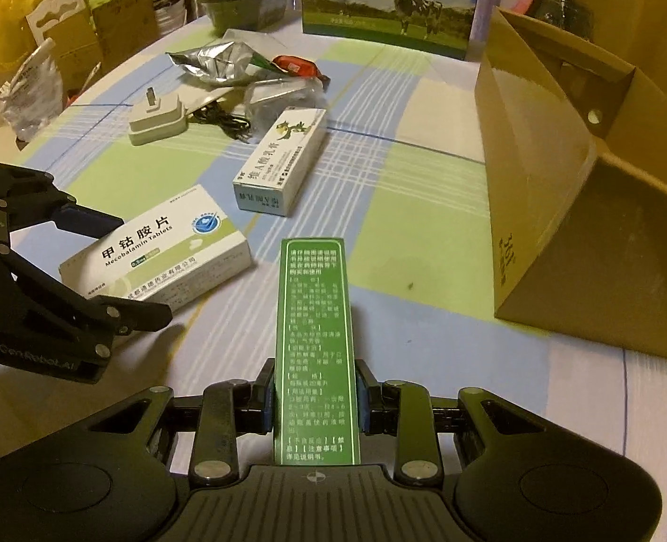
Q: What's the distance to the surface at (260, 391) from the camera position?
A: 10.3 cm.
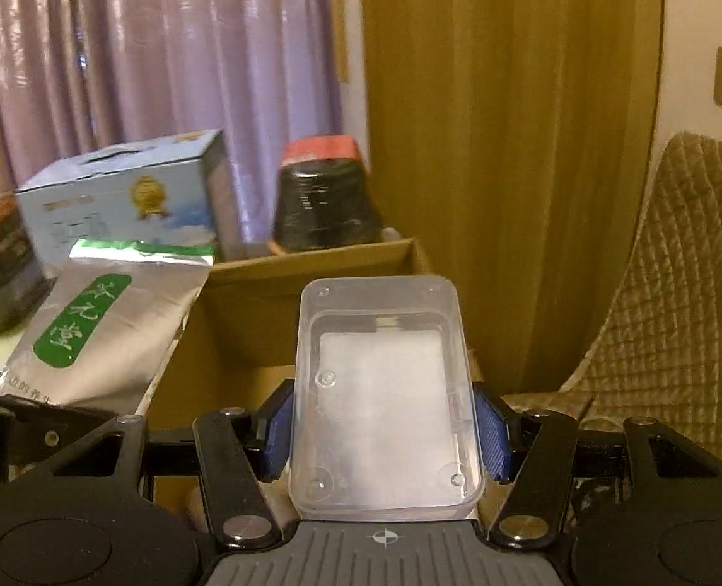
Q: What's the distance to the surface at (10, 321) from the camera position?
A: 56.6 cm.
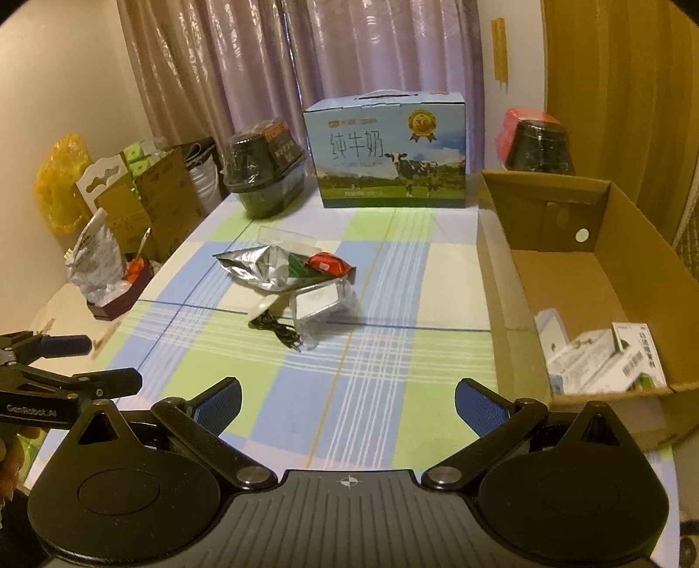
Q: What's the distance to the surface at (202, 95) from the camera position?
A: 131.2 cm.
